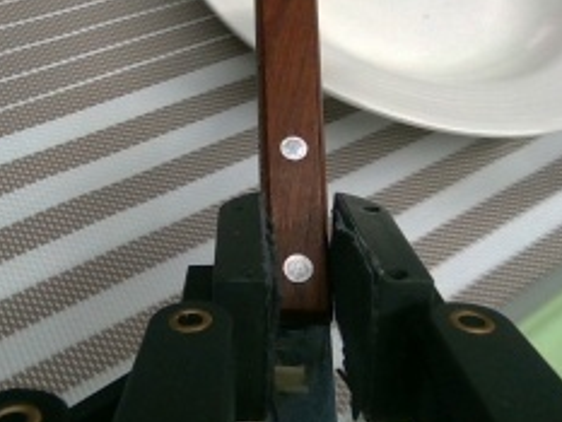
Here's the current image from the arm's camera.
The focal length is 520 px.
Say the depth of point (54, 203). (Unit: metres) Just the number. 0.168
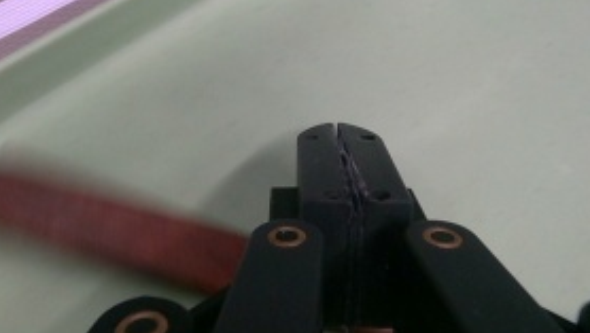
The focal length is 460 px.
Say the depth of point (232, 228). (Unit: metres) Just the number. 0.107
